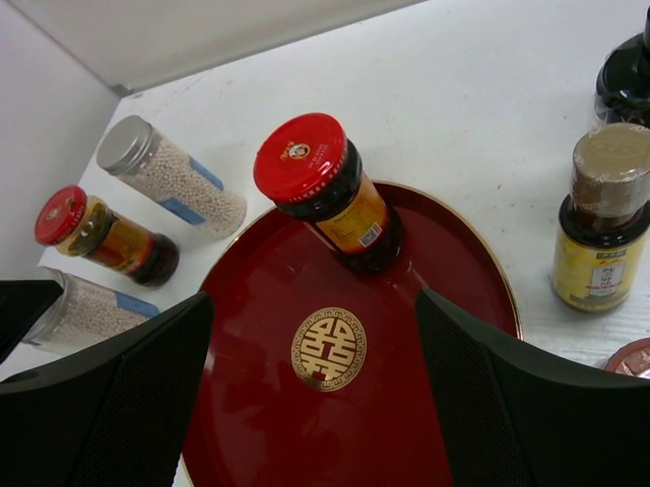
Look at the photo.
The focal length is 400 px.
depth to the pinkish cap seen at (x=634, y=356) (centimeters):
16
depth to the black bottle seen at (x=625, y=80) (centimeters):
20
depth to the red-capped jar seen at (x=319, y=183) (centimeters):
24
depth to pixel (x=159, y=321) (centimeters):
11
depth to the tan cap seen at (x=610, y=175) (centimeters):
15
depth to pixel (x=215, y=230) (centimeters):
44
